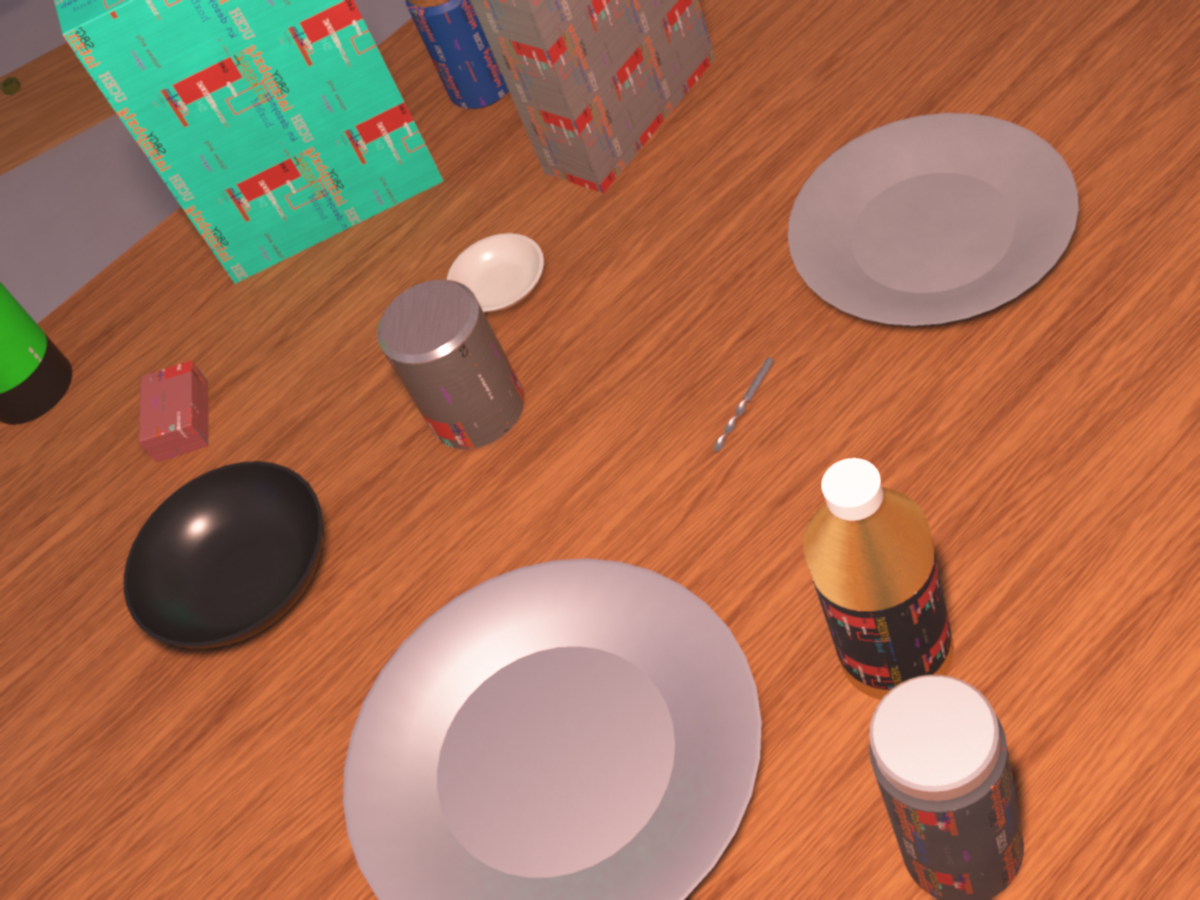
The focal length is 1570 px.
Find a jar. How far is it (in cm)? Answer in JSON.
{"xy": [947, 787], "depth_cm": 73.8}
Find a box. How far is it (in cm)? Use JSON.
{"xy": [173, 411], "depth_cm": 120.9}
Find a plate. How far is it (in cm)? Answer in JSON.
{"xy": [555, 742], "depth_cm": 98.0}
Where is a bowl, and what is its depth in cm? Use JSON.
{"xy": [499, 270], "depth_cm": 123.6}
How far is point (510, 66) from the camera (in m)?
1.192
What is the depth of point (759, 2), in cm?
134.3
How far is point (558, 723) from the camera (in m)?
0.987
